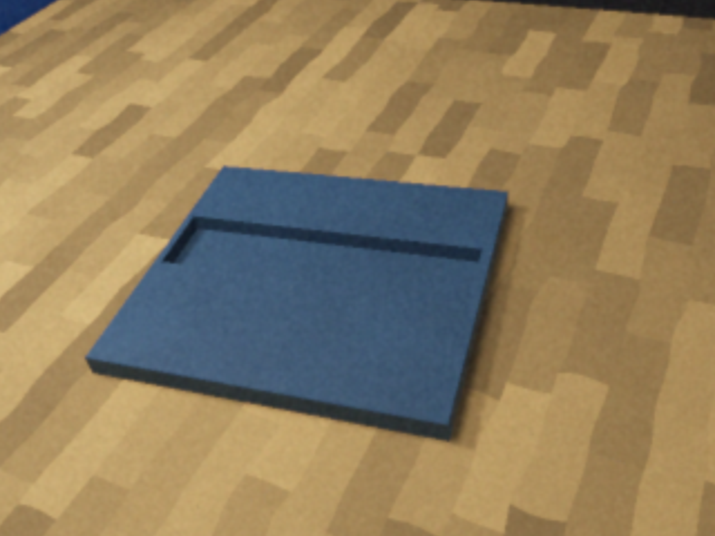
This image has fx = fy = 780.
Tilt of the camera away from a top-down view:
48 degrees
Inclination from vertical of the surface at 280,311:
90 degrees
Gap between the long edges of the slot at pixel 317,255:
4.6 centimeters
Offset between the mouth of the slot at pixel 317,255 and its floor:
1.1 centimeters
